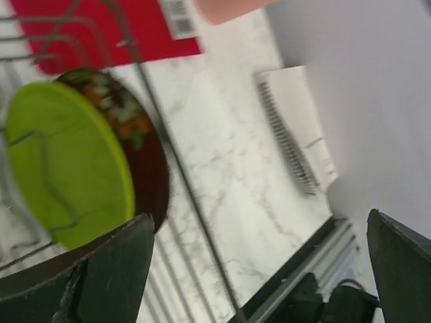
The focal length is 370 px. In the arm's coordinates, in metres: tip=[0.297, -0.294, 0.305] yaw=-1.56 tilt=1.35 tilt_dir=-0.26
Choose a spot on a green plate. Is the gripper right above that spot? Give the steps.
Green plate: at (70, 161)
Going straight down, the gripper lands at: (12, 269)
Error right in the picture ≈ -0.004 m
Error up in the picture ≈ 0.075 m
Picture right, in the arm's axes = (cos(yaw), sin(yaw)) = (cos(-1.56), sin(-1.56)) = (0.011, -1.000)
Picture up, in the arm's axes = (-sin(yaw), cos(yaw)) = (1.000, 0.011)
Move = error right × picture right + error up × picture up = -0.004 × (0.011, -1.000) + 0.075 × (1.000, 0.011) = (0.075, 0.005) m
Goal = tip + move = (0.297, -0.294) + (0.075, 0.005) = (0.372, -0.289) m
Length of the move = √(0.075² + 0.005²) = 0.075 m
Lined up (within 0.02 m)? 0.075 ≥ 0.02, so no
